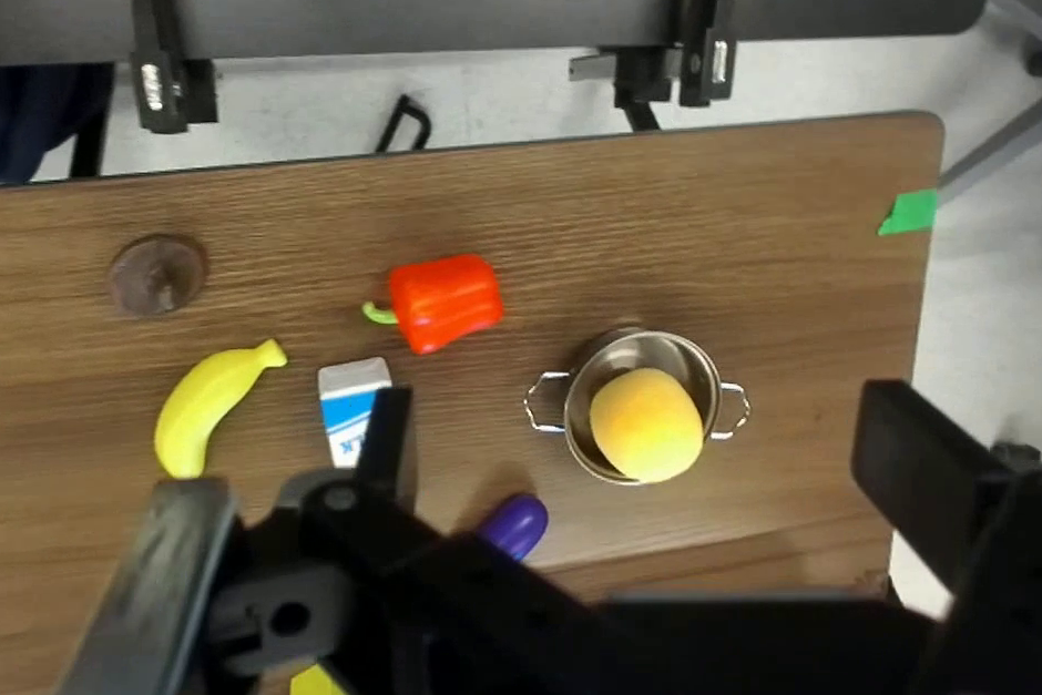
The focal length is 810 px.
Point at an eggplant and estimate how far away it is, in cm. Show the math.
Pixel: (516, 525)
Edge pixels: (495, 506), (539, 542)
Apparent span = √((539 − 495)² + (542 − 506)²) = 57 px
Real span ≈ 3.7 cm
Depth = focal length × real span ÷ apparent span = 810 × 3.7 ÷ 57 = 52.6 cm
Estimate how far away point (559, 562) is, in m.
0.544
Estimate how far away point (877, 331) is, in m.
0.535
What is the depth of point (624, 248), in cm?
48.5
